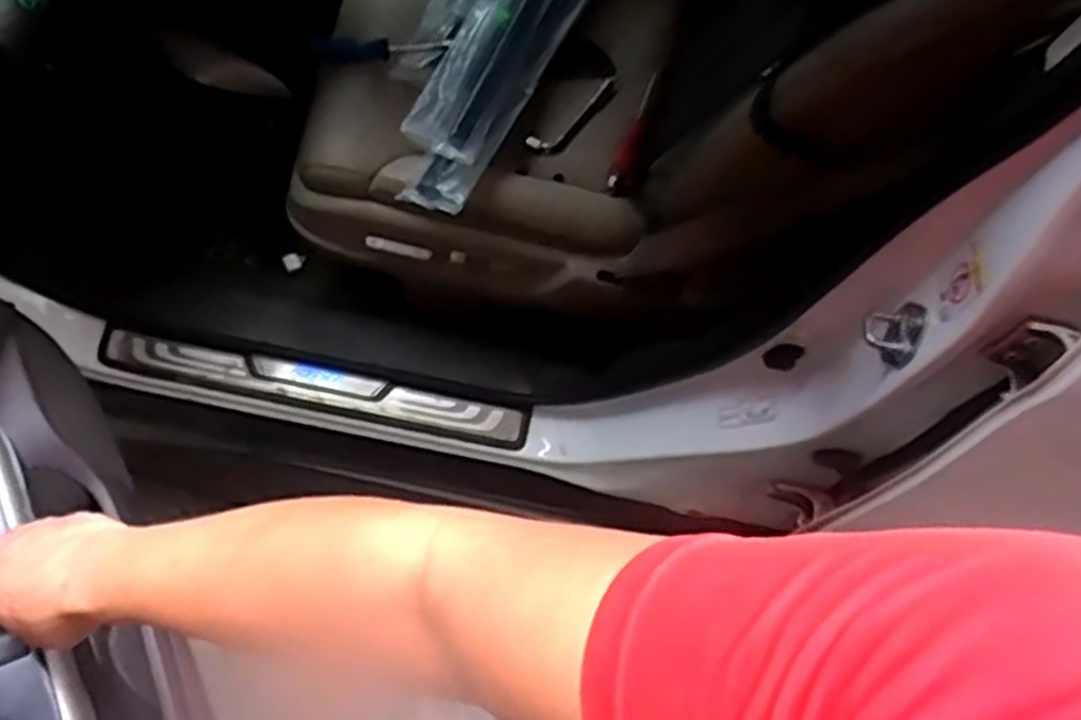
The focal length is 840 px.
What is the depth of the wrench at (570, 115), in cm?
102.3
